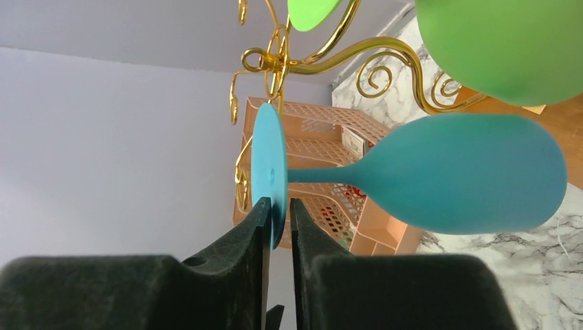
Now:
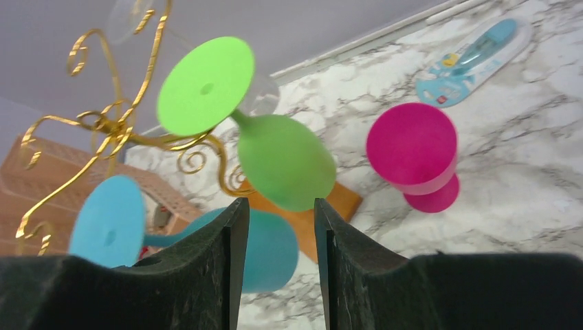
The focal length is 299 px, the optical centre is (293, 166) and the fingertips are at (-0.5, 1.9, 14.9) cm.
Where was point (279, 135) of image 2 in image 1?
out of view
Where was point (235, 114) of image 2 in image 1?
out of view
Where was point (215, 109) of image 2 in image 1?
out of view
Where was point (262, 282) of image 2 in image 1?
[490, 223]
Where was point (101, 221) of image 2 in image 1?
[264, 158]
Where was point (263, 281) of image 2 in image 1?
[491, 221]
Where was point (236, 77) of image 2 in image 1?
out of view
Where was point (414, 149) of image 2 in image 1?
out of view
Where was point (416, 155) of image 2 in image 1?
out of view
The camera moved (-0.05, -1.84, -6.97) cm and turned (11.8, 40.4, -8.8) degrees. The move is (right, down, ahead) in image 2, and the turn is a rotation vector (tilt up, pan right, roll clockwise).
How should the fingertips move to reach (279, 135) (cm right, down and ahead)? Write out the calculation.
Match in image 1: out of view, so can't triangulate
Depth by eye ≈ 24.5 cm
Right of the camera = (x − centre x) × depth ÷ focal length = (279 − 293) × 24.5 ÷ 299 = -1.1 cm
Down from the camera = (y − centre y) × depth ÷ focal length = (135 − 166) × 24.5 ÷ 299 = -2.5 cm
Offset = (right, down, depth) − fingertips = (-1.1, -2.5, 24.5) − (-0.5, 1.9, 14.9) = (-0.6, -4.4, 9.6) cm
Between the fingers? no
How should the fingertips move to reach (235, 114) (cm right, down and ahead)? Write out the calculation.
Match in image 1: out of view, so can't triangulate
Depth by eye ≈ 21.4 cm
Right of the camera = (x − centre x) × depth ÷ focal length = (235 − 293) × 21.4 ÷ 299 = -4.2 cm
Down from the camera = (y − centre y) × depth ÷ focal length = (114 − 166) × 21.4 ÷ 299 = -3.7 cm
Offset = (right, down, depth) − fingertips = (-4.2, -3.7, 21.4) − (-0.5, 1.9, 14.9) = (-3.7, -5.6, 6.5) cm
Between the fingers? no
